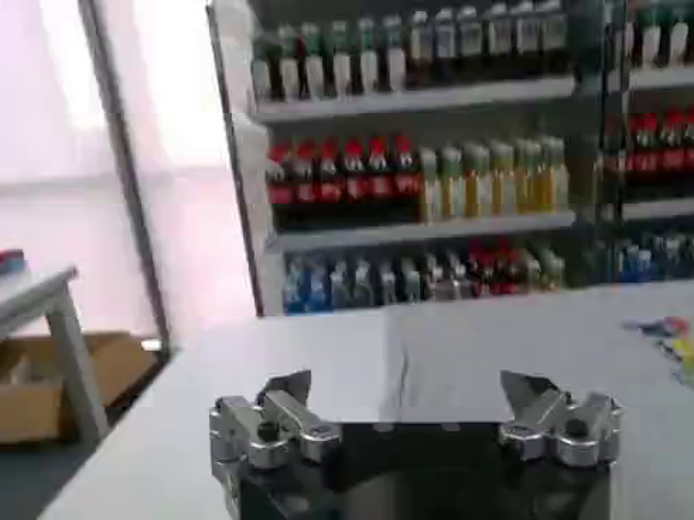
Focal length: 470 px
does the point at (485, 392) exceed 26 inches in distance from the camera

nope

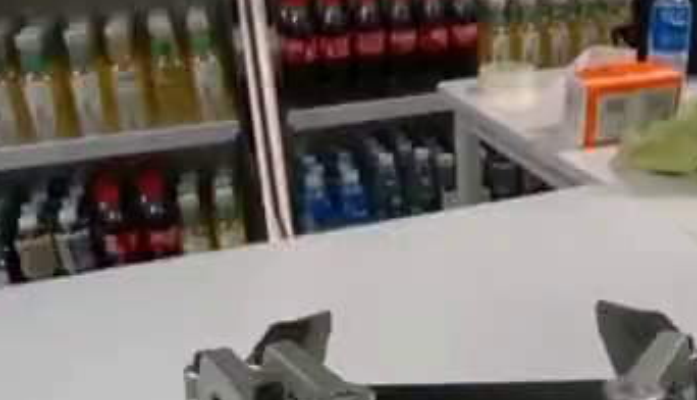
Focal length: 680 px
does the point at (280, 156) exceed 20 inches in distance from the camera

yep

